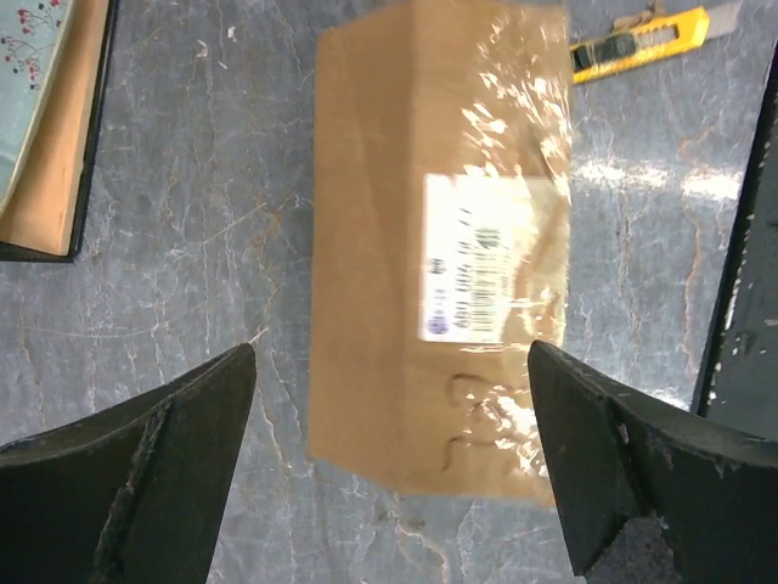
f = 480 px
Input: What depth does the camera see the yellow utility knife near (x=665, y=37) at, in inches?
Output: Approximately 11.3 inches.
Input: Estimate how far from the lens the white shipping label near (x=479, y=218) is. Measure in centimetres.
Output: Approximately 21.2 centimetres.
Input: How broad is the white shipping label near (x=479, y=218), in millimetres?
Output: Approximately 44 millimetres.
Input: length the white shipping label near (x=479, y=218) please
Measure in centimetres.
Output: Approximately 7.4 centimetres.
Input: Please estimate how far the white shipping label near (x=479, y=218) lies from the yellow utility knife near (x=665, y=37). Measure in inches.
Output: Approximately 7.5 inches.
